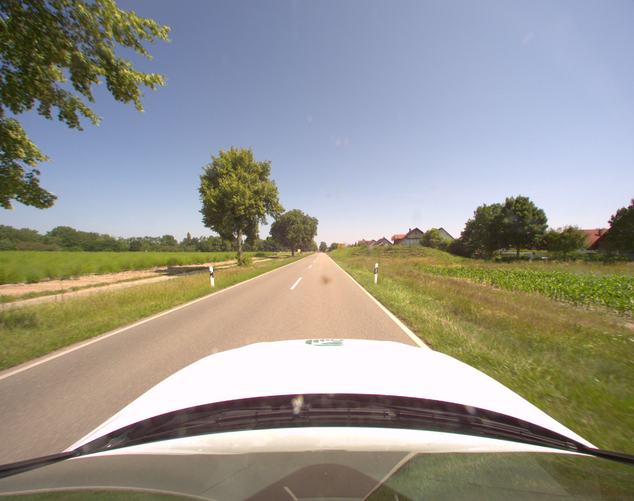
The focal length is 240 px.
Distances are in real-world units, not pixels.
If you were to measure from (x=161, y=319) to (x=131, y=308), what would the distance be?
1575mm

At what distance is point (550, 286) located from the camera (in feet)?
33.1

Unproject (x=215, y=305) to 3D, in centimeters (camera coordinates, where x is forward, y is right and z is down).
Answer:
(694, -311, 162)

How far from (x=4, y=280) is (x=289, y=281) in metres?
15.7

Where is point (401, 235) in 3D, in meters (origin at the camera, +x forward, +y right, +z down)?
(74.06, 24.82, -4.21)

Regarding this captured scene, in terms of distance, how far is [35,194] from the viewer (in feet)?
16.0

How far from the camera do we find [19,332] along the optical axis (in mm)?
4762

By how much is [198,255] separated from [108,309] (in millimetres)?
25837

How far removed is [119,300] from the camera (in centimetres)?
796

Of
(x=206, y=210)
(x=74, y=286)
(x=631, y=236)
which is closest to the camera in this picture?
(x=74, y=286)

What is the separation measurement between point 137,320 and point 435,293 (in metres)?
8.23

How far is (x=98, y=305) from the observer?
23.0ft

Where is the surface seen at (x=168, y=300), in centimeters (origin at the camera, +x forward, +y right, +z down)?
(756, -487, 162)

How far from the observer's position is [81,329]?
180 inches

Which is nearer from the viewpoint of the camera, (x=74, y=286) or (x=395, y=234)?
(x=74, y=286)

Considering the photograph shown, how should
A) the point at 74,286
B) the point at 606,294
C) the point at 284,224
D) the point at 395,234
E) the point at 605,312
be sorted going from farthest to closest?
the point at 395,234 → the point at 284,224 → the point at 74,286 → the point at 606,294 → the point at 605,312

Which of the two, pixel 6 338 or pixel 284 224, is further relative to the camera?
pixel 284 224

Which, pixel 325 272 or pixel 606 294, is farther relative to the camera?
pixel 325 272

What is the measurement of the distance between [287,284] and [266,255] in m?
55.1

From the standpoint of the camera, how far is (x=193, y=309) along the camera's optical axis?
650 centimetres

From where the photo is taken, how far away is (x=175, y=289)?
10.2 metres

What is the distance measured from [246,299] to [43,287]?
13.5 m

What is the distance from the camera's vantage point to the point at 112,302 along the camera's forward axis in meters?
7.68
